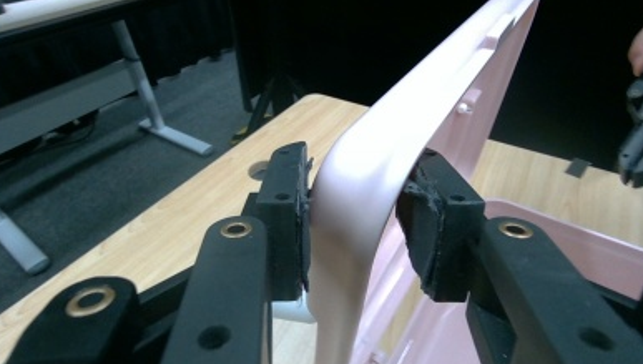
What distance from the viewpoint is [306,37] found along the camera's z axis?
131.4 centimetres

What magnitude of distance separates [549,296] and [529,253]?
0.012m

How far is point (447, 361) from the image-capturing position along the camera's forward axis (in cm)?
32.1

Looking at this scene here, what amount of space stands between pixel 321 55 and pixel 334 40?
92 millimetres

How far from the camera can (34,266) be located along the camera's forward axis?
121.8 cm

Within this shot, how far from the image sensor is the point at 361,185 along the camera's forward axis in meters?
0.088

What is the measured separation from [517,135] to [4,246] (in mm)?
1730

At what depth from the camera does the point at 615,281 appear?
275 mm

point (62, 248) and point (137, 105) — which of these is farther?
point (137, 105)

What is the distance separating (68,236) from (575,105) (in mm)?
1671

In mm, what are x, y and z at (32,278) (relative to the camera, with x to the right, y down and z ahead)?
(-976, 325, 1226)

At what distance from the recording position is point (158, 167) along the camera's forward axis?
1.638 m

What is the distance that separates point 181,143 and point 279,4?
797 millimetres

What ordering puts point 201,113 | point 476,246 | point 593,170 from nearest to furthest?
point 476,246 < point 593,170 < point 201,113

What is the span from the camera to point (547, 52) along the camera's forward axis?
825mm

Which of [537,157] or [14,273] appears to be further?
[14,273]

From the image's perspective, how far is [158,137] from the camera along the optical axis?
5.961 ft

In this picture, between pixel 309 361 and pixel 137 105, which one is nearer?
pixel 309 361

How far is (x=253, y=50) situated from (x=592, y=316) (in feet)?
5.050

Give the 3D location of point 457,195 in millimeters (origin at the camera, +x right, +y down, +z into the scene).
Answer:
(30, 3, 79)

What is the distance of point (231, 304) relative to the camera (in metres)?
0.055

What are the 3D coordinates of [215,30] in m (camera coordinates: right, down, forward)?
(-0.718, -1.022, 2.431)

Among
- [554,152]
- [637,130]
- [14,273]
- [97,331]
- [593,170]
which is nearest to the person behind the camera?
[97,331]
